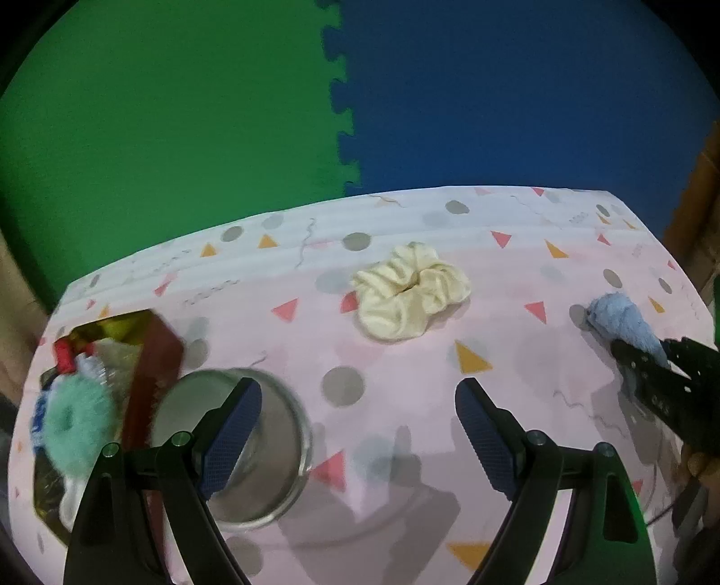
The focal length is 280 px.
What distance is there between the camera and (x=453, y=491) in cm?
13.8

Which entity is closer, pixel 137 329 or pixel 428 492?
pixel 428 492

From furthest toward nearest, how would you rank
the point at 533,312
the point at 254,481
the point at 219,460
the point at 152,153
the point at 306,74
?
the point at 152,153
the point at 306,74
the point at 533,312
the point at 254,481
the point at 219,460

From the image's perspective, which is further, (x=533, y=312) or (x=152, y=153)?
(x=152, y=153)

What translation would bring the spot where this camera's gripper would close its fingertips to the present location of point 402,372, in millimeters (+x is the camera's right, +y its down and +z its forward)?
(32, 14, 67)

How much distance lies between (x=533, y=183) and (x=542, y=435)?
45.3 cm

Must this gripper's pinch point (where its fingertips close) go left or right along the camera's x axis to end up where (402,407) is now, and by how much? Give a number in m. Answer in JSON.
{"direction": "right", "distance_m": 0.031}

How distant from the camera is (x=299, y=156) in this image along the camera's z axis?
321mm

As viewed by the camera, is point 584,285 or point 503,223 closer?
point 584,285

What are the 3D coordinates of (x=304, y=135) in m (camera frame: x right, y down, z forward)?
(-0.069, -0.217, 0.302)

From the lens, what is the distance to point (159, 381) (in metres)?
0.181

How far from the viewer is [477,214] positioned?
314 mm

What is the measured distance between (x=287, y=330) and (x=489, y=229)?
0.825 feet

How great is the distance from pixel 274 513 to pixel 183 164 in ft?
1.328

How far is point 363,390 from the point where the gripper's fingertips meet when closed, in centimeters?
6.6

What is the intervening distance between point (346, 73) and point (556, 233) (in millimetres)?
331

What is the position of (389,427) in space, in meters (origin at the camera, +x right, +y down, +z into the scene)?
(0.020, 0.082, 0.172)

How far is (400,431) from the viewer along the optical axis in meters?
0.170

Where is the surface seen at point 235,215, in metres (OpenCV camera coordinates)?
(-0.178, -0.129, 0.356)

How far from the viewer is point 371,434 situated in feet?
0.557

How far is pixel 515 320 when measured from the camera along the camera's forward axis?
21.5 cm

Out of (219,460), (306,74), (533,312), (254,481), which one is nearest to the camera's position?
(219,460)

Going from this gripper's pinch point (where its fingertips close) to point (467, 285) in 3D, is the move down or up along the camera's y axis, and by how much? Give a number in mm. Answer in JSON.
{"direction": "up", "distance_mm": 51}

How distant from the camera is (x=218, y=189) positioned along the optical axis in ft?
1.070

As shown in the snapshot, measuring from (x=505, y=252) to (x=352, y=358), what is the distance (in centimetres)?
20.1

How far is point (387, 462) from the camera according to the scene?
15.6 cm

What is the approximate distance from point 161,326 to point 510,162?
493mm
